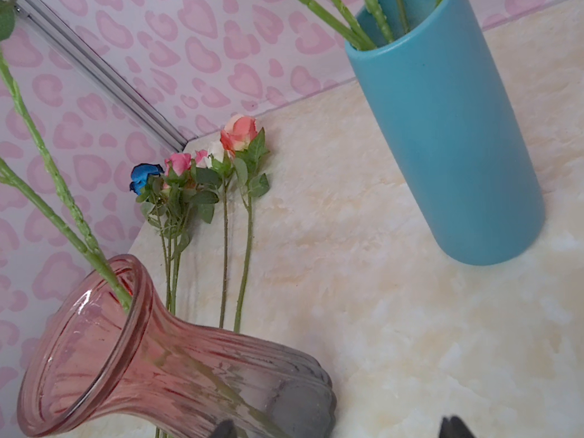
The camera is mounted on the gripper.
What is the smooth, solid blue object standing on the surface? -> It is a vase with green stems in it.
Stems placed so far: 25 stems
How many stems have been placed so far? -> 25 stems
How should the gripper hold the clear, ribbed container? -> Gently, as it looks like breakable glass.
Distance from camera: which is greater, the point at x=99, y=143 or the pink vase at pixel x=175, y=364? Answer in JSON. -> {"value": "point at x=99, y=143"}
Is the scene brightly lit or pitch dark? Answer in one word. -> Bright
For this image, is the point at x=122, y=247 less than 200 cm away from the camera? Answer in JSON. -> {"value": true}
